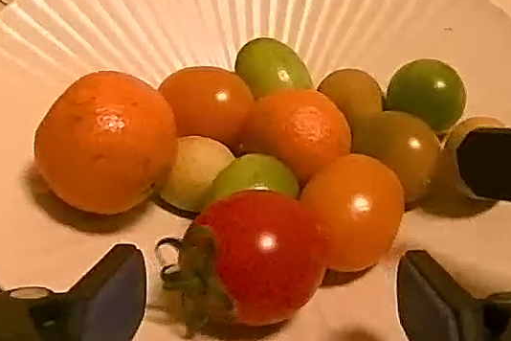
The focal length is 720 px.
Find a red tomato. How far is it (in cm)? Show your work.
Location: (253, 255)
Edge pixels: (179, 262), (327, 254)
Apparent size = √((327 - 179)² + (262 - 254)²) = 148 px
True size ≈ 3.7 cm
Depth = focal length × true size / apparent size = 720 × 3.7 / 148 = 18.0 cm
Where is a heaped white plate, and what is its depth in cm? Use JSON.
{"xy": [157, 4], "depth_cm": 28.0}
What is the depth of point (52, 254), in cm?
18.7
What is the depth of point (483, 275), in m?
0.194
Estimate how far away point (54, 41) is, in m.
0.254
